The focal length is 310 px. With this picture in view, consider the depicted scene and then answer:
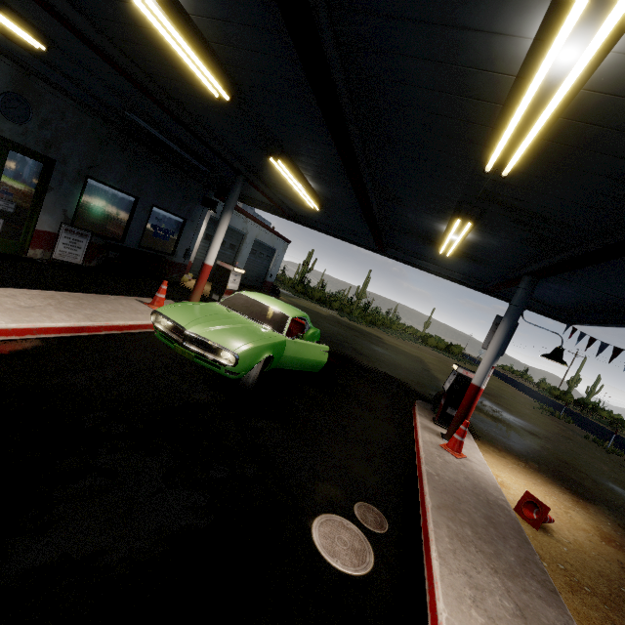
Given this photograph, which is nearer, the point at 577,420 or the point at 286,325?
the point at 286,325

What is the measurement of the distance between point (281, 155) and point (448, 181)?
308cm

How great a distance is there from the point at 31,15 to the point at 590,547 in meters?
12.0

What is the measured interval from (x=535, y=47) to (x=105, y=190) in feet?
34.3

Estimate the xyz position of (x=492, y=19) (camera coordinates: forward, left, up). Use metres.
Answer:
(2.00, -1.15, 1.88)

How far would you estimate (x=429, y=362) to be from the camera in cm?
2361

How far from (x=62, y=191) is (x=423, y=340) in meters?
45.8

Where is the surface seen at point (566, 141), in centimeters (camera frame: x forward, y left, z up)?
(275, -224, 151)

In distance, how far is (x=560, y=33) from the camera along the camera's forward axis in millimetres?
1723

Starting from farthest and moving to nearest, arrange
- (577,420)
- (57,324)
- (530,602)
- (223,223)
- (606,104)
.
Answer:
(577,420) > (223,223) > (57,324) > (530,602) > (606,104)

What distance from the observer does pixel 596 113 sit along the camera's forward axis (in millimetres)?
2363

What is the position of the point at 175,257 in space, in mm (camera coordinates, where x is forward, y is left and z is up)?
(12594, 5529, 2224)

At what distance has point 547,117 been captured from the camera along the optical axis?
231 cm

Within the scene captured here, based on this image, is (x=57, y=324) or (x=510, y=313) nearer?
(x=57, y=324)

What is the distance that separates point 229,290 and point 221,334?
184 inches

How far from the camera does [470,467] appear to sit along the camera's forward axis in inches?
233

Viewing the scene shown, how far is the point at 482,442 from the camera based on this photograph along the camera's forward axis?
8.50 meters

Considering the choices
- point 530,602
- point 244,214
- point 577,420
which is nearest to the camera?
point 530,602

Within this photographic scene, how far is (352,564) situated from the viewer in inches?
116

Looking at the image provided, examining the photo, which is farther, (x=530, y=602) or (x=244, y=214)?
(x=244, y=214)

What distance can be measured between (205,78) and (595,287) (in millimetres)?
7675

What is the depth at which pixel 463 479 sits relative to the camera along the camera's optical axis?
17.2ft

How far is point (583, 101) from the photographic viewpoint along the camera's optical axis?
2.30 meters
